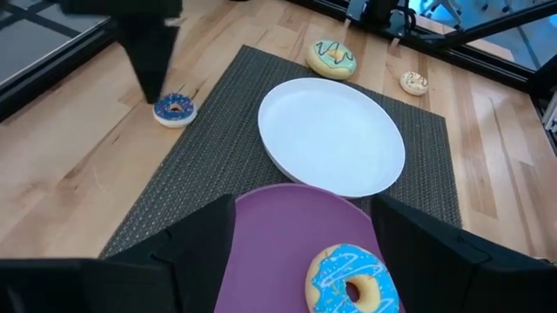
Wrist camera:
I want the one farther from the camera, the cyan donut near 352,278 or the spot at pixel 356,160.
The spot at pixel 356,160
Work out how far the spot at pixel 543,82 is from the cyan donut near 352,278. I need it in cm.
63.9 cm
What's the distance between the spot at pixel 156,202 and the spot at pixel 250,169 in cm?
10.4 cm
